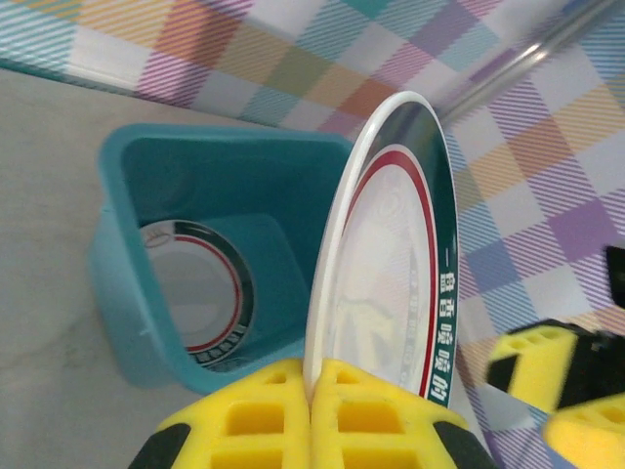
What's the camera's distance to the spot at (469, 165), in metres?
0.822m
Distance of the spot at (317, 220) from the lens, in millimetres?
543mm
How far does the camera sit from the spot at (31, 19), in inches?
16.7in
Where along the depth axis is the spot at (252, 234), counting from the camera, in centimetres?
57.4cm
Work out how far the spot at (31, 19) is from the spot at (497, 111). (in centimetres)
78.4cm
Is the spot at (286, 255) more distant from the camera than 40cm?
yes
